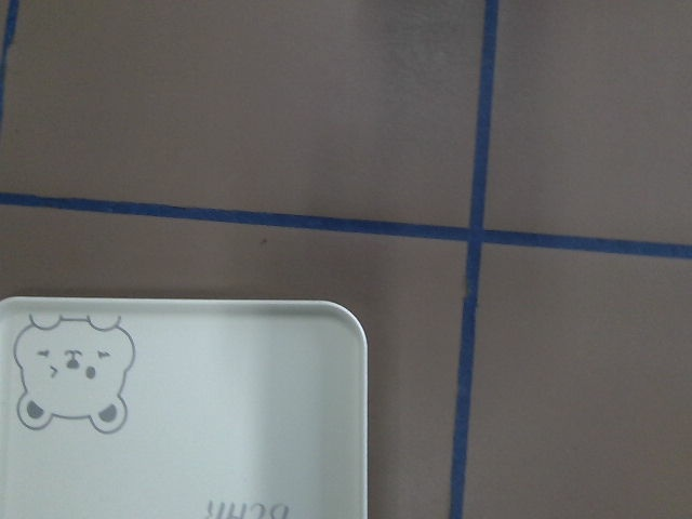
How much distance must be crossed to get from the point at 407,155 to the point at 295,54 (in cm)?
12.1

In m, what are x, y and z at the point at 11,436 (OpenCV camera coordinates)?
(-0.268, 0.142, 0.397)

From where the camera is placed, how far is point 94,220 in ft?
1.331

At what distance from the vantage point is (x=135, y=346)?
15.41 inches

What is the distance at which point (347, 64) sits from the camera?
391 millimetres

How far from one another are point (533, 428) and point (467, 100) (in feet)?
0.806

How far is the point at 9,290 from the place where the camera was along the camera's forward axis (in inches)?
16.11

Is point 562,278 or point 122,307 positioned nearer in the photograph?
point 562,278

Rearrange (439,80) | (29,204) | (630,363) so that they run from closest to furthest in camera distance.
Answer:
(630,363) → (439,80) → (29,204)

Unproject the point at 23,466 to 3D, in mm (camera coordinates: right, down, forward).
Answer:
(-257, 165, 394)

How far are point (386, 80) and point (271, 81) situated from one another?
9.1cm

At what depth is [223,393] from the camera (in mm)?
381

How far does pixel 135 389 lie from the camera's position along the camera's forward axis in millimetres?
389

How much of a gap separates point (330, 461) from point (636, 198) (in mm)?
293

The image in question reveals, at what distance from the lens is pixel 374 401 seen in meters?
0.369

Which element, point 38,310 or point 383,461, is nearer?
point 383,461

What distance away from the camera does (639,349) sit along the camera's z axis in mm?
351

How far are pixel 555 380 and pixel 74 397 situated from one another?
14.43 inches

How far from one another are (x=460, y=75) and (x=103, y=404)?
0.376 meters

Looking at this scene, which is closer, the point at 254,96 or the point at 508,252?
the point at 508,252

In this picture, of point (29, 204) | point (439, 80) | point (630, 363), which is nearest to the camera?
point (630, 363)

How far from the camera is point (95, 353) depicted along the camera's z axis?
1.295ft

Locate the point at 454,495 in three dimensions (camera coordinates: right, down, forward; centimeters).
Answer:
(7.7, 17.0, 35.7)
